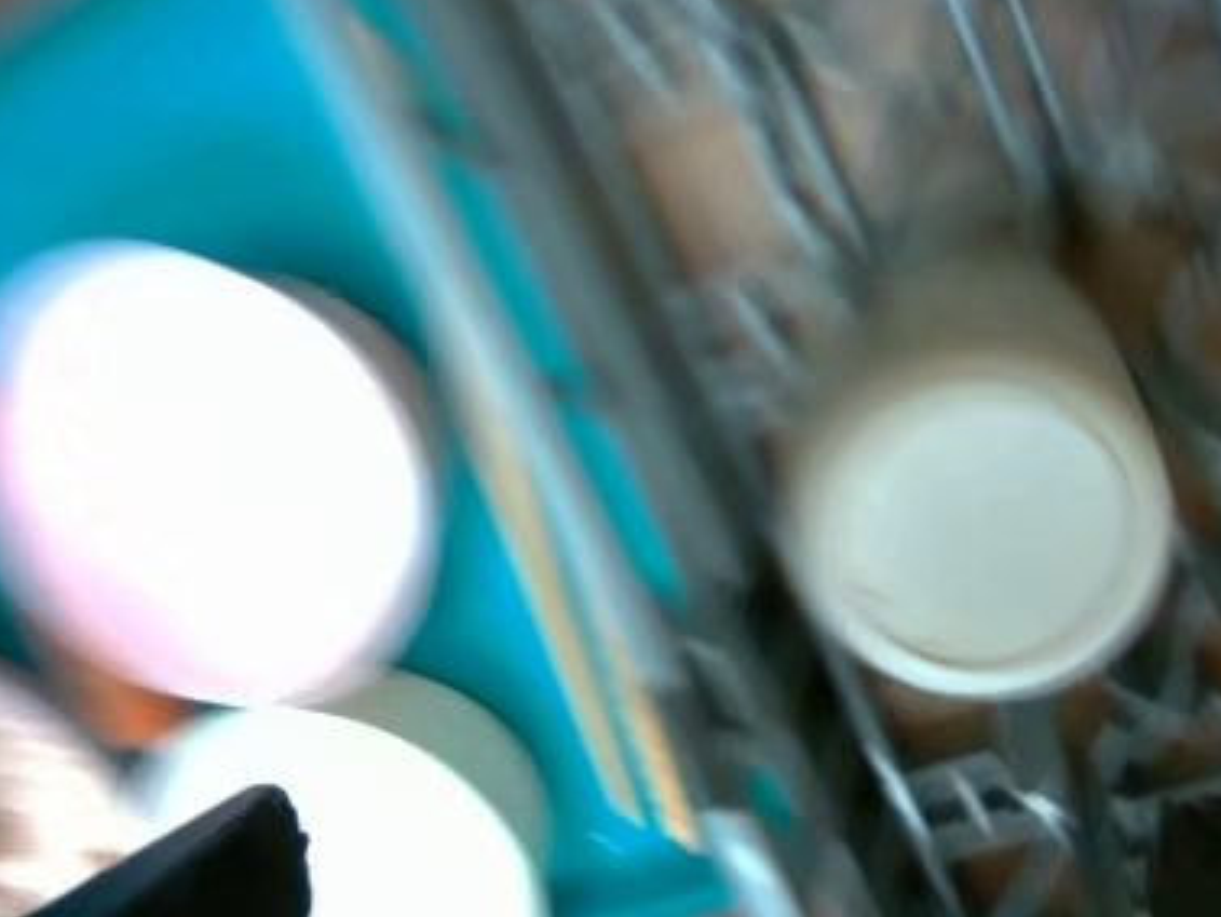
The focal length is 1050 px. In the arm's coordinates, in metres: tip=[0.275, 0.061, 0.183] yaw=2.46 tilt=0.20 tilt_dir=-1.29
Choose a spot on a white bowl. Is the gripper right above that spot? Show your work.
White bowl: pixel (979, 529)
Where the gripper would land: (807, 541)
Offset right in the image: about 0.026 m
Offset up in the image: about 0.004 m
Image right, in the arm's axes = (cos(yaw), sin(yaw)) = (cos(2.46), sin(2.46)) = (-0.777, 0.630)
Image up, in the arm's axes = (-sin(yaw), cos(yaw)) = (-0.630, -0.777)
Move = offset right * image right + offset up * image up = 0.026 * (-0.777, 0.630) + 0.004 * (-0.630, -0.777) = (-0.023, 0.013) m
Goal = tip + move = (0.275, 0.061) + (-0.023, 0.013) = (0.252, 0.074) m
Distance to move = sqrt((-0.023)^2 + 0.013^2) = 0.026 m
Lined up (within 0.02 m)? 0.026 >= 0.02, so no
